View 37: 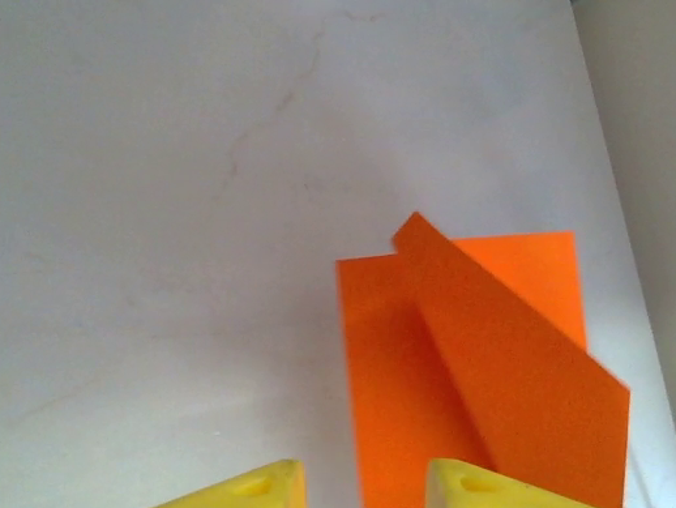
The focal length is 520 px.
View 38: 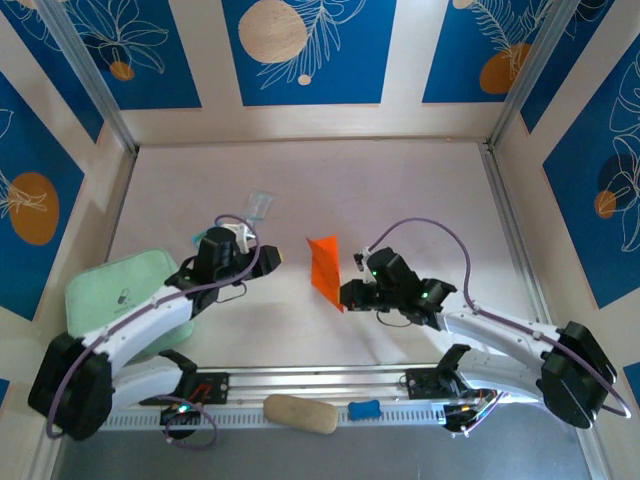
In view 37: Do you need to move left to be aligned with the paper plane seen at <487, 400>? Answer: no
